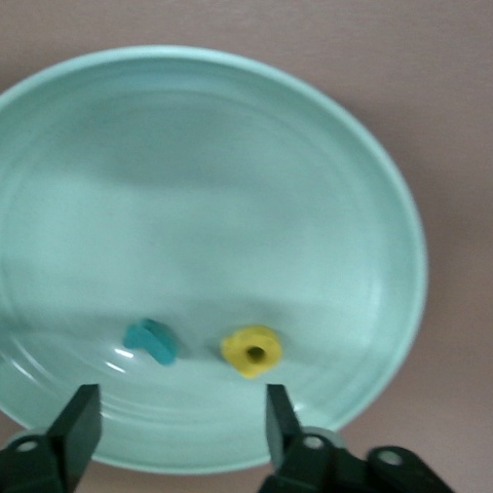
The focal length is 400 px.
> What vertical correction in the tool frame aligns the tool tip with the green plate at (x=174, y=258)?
5.8 centimetres up
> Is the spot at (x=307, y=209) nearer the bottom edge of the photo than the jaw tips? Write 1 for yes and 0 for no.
0
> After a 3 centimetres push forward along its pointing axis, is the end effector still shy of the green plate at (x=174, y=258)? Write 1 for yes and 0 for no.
0
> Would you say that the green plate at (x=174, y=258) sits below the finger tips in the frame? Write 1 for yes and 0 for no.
0
